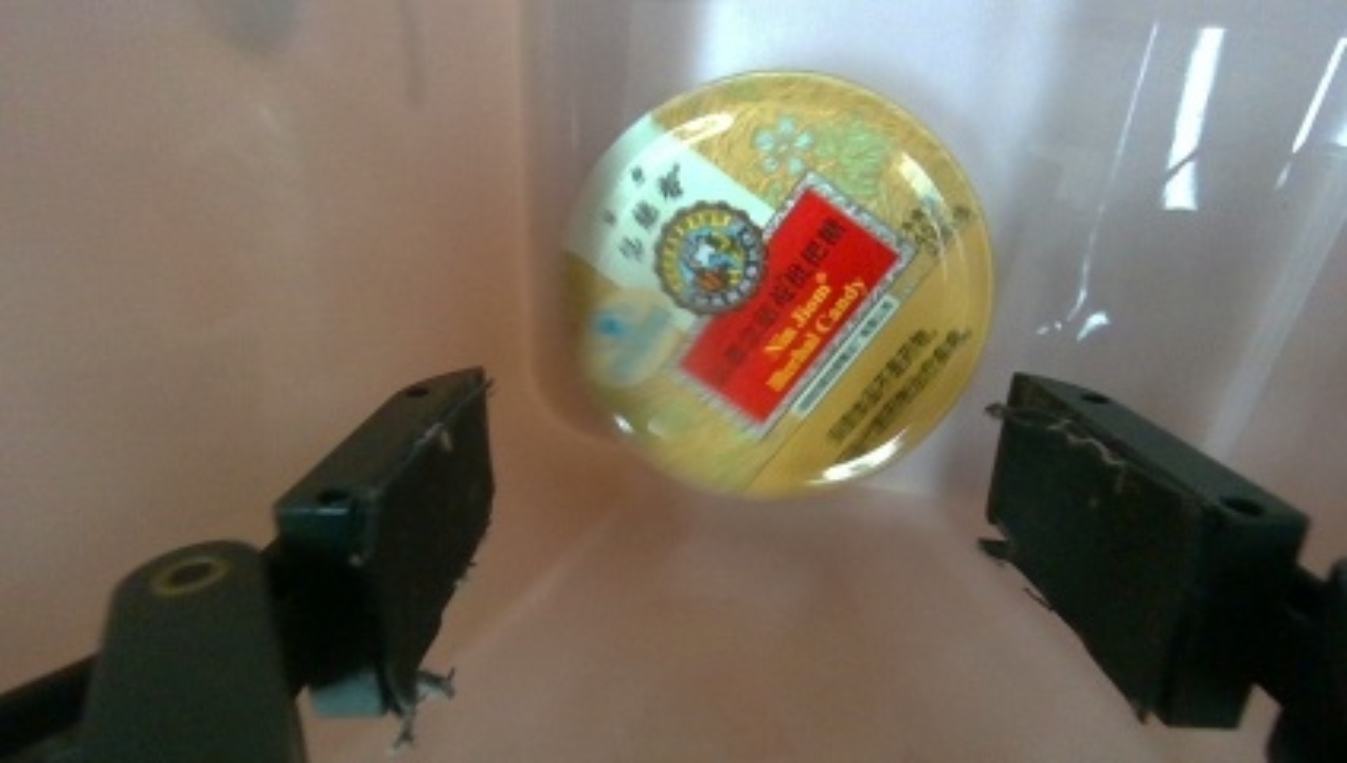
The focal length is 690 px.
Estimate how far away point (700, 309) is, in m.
0.129
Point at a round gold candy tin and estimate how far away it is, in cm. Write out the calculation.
Position in the image: (779, 249)
Edge pixels: (739, 76), (821, 484)
Apparent size = √((821 − 739)² + (484 − 76)²) = 416 px
Physical size ≈ 7.7 cm
Depth = focal length × physical size / apparent size = 690 × 7.7 / 416 = 12.8 cm
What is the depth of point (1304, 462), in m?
0.129
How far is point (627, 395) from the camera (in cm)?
13.9
